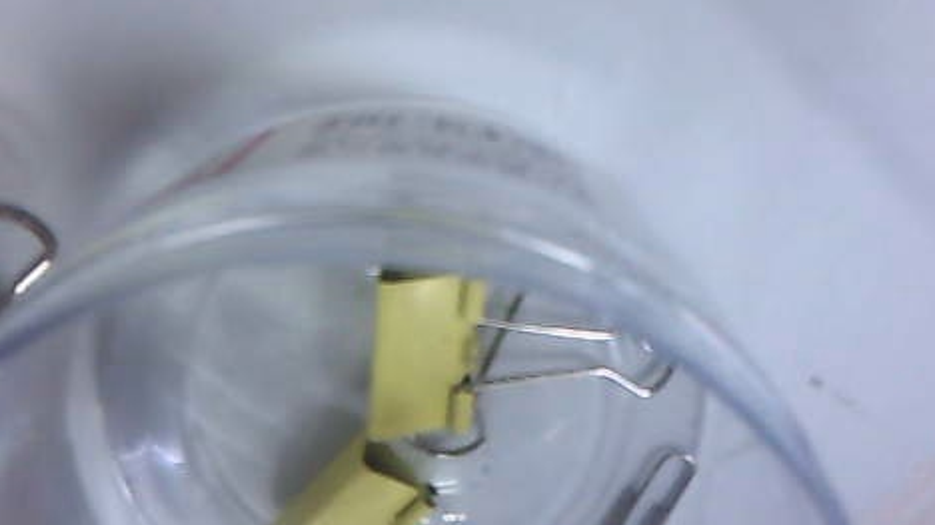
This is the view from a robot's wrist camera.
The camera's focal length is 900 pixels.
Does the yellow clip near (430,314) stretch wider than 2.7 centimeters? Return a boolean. false
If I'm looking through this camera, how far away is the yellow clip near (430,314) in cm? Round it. 13 centimeters or so.
